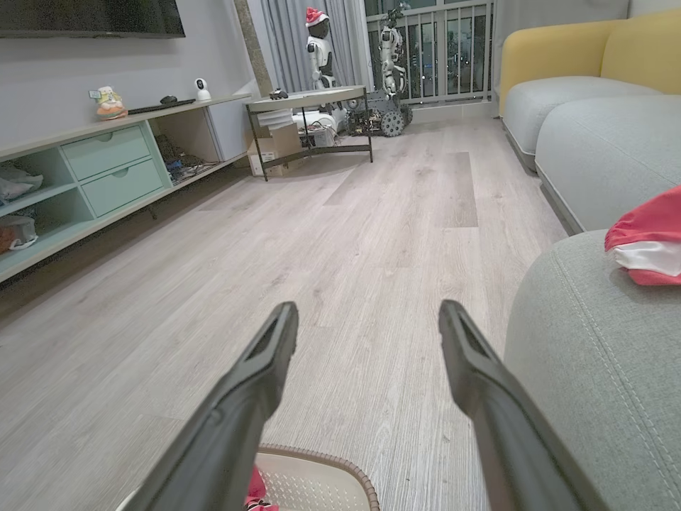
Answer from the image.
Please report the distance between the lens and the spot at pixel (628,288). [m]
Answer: Approximately 0.35 m.
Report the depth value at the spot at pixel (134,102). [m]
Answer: Approximately 2.07 m.
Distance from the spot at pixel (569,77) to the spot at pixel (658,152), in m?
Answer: Approximately 1.71 m.
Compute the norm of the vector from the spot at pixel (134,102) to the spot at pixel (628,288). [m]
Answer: Approximately 2.44 m.
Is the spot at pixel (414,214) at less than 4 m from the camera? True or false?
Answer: True.
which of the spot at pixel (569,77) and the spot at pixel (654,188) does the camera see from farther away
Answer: The spot at pixel (569,77).
